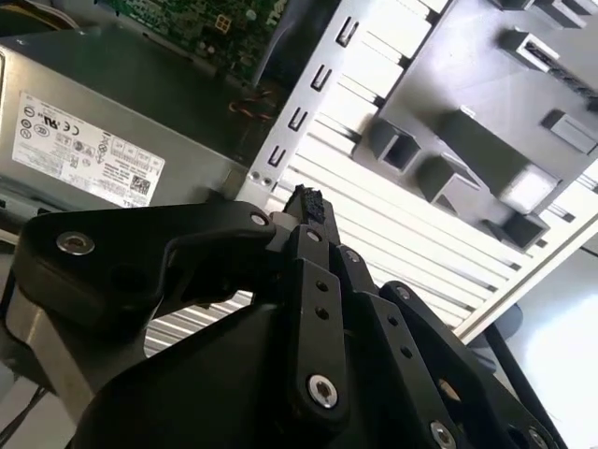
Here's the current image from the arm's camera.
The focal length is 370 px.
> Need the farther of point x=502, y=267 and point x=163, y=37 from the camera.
My answer is point x=502, y=267.
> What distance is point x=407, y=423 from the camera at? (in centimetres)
It's 6.5 centimeters away.
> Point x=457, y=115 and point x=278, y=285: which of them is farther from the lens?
Point x=457, y=115 sits farther back.
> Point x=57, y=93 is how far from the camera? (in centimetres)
19.0 centimeters from the camera.
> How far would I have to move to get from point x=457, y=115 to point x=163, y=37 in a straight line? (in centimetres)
Close to 26.8 centimeters.
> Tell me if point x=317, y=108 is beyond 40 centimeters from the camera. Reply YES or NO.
NO
